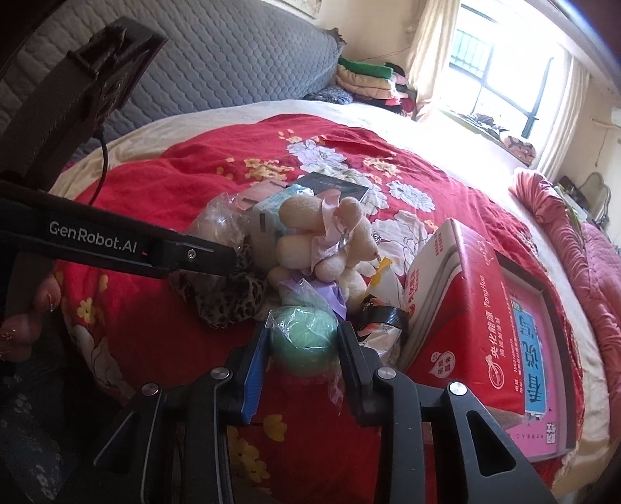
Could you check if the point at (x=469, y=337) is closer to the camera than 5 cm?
No.
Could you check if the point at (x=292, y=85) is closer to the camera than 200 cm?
Yes.
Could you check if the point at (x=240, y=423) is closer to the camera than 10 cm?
Yes.
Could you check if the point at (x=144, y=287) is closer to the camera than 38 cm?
Yes.
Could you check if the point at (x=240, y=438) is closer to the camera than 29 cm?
Yes.
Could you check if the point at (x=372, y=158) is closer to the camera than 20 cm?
No.
